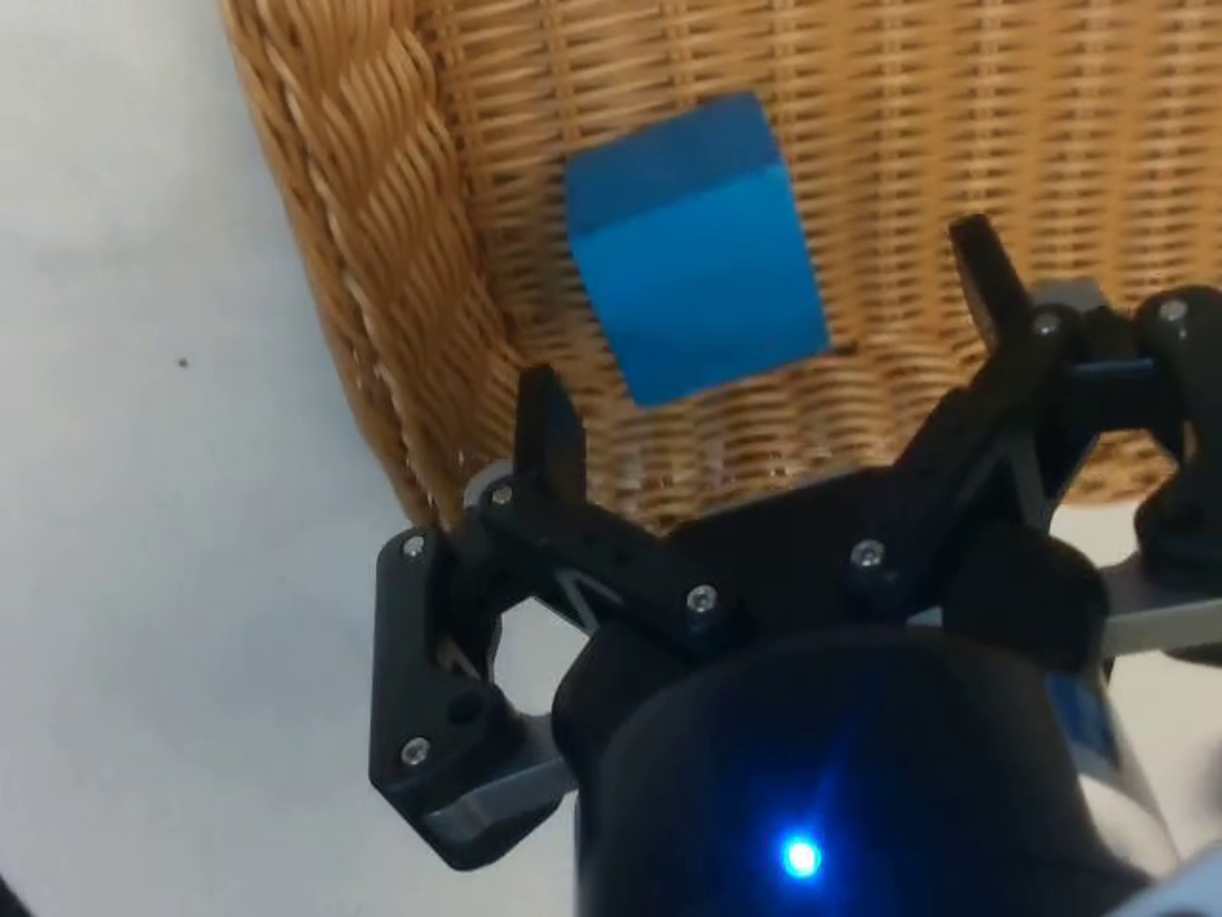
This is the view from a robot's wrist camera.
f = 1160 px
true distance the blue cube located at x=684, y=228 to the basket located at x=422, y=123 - 0.076 metres
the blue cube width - 0.049 metres
